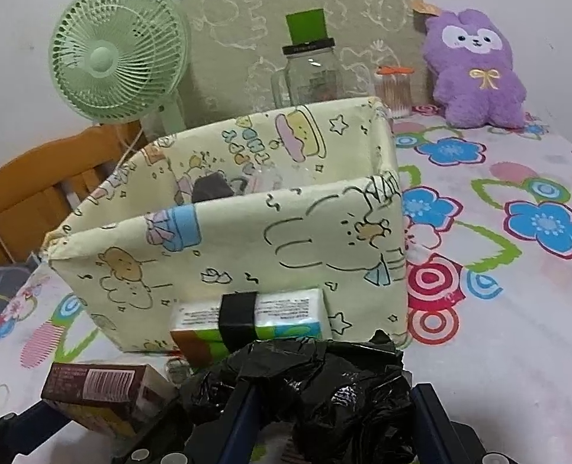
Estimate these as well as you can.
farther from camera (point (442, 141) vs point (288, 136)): Point (442, 141)
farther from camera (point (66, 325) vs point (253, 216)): Point (66, 325)
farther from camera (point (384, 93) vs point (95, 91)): Point (384, 93)
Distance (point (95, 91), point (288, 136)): 334 mm
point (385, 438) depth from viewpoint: 96 mm
